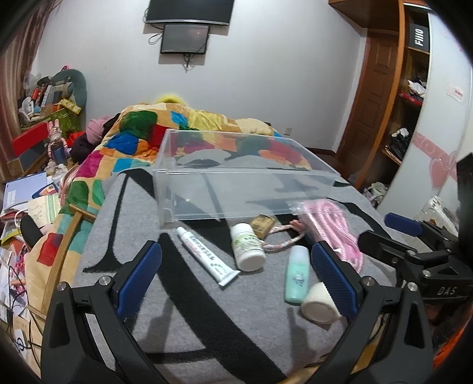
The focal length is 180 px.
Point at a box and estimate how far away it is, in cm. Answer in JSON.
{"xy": [206, 175], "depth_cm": 19.1}
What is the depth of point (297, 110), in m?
1.876
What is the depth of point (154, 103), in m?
1.431
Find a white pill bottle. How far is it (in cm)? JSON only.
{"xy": [248, 252], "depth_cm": 16.4}
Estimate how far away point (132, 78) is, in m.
1.208
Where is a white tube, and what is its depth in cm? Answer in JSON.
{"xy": [215, 267], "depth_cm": 16.4}
